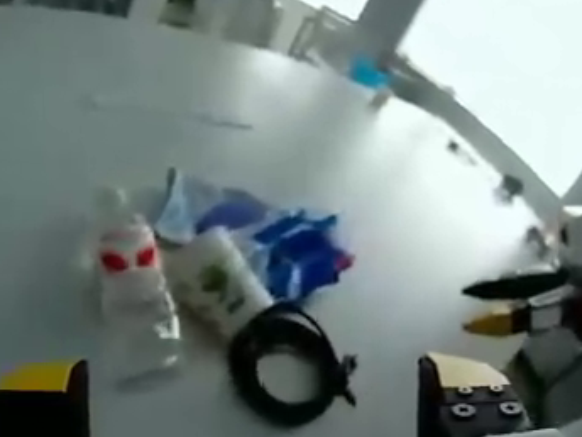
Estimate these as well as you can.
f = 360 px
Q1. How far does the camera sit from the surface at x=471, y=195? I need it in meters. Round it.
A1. It's about 1.05 m away.

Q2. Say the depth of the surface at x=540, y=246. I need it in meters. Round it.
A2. Maybe 1.13 m.

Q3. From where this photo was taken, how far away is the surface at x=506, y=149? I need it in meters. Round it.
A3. It's roughly 2.07 m from the lens.

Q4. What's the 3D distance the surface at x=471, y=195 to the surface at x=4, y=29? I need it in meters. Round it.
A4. 1.36 m or so.

